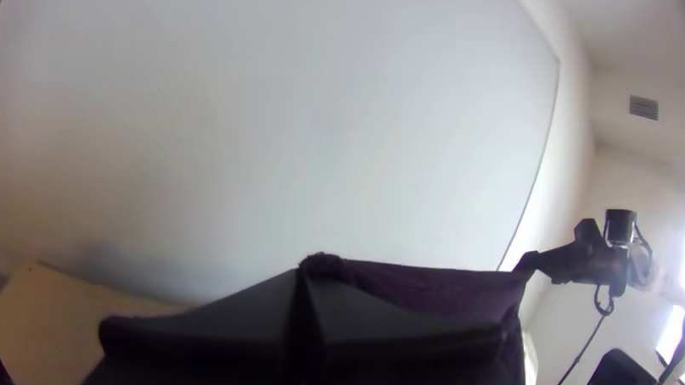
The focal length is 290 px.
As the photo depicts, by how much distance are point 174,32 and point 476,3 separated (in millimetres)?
864

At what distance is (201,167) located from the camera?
1.731 ft

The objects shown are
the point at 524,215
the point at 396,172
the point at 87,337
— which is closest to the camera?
the point at 87,337

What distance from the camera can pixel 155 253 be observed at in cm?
52.3

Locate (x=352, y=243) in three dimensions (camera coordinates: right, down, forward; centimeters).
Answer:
(2.7, 13.0, 73.9)

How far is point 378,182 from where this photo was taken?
722mm

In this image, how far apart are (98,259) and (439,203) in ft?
2.964

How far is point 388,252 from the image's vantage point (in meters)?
0.802

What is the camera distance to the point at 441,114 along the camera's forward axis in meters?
0.757

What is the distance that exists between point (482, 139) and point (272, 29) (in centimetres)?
69.9

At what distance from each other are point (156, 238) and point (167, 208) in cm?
7.5

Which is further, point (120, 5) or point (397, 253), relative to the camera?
point (397, 253)

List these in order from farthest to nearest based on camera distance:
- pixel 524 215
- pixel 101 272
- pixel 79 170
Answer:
pixel 524 215 > pixel 101 272 > pixel 79 170

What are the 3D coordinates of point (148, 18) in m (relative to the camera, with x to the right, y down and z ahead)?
(-0.359, -0.347, 0.398)

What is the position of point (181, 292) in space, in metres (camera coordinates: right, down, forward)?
(-0.364, 0.233, 0.569)

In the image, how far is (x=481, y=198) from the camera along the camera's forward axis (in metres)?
0.933

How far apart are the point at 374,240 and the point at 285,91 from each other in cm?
43.8

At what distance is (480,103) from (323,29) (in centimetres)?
53.6

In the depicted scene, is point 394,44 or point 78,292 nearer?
point 78,292

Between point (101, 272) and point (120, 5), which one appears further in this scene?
point (101, 272)

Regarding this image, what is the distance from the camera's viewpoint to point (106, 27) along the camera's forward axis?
1.186ft

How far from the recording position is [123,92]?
1.372ft

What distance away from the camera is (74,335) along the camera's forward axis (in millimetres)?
247
